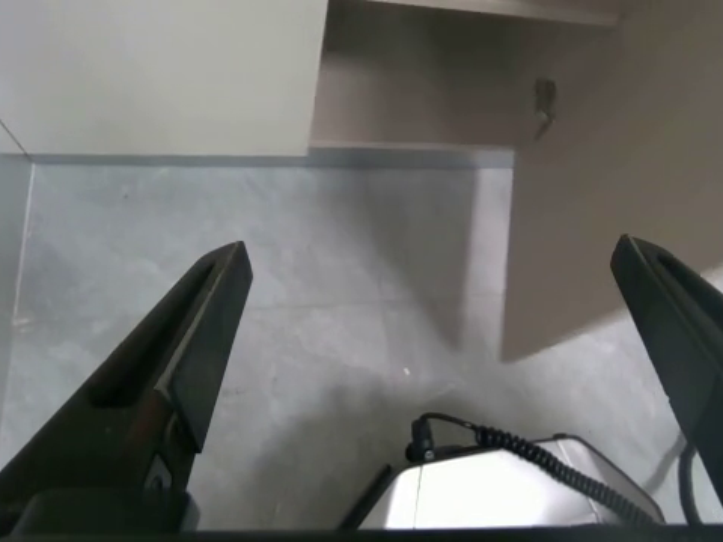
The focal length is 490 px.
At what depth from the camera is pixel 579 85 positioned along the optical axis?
69.0 cm

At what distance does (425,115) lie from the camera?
840 mm

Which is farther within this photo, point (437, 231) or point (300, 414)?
point (437, 231)

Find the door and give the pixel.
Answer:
(669,167)

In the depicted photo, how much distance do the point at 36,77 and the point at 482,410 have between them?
779mm

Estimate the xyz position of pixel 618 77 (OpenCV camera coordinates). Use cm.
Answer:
(33.1, -25.0, 60.0)

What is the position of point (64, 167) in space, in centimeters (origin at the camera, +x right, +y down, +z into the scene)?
(-49.3, -17.1, 83.5)

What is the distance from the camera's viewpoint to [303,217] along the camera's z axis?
88.6 centimetres

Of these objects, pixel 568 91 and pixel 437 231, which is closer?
pixel 568 91

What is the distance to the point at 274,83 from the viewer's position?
2.114 ft

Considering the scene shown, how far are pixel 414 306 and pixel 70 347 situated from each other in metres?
0.543

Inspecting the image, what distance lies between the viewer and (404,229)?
0.911 metres

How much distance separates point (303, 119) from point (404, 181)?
0.949 feet

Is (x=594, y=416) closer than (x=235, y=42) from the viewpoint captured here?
No

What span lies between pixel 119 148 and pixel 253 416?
0.442 m

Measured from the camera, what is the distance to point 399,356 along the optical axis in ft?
2.692

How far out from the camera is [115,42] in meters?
0.555

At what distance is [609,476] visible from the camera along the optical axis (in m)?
0.568
